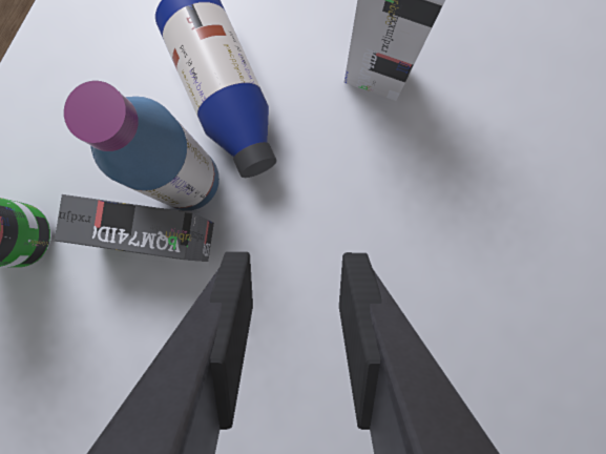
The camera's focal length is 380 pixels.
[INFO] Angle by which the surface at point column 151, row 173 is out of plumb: 26 degrees
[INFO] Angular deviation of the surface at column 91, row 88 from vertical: 90 degrees
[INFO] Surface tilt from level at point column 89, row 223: 0 degrees
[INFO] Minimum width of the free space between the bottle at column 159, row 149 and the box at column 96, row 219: 0.6 centimetres
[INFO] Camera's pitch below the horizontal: 83 degrees
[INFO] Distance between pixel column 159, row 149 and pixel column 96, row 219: 8.4 centimetres
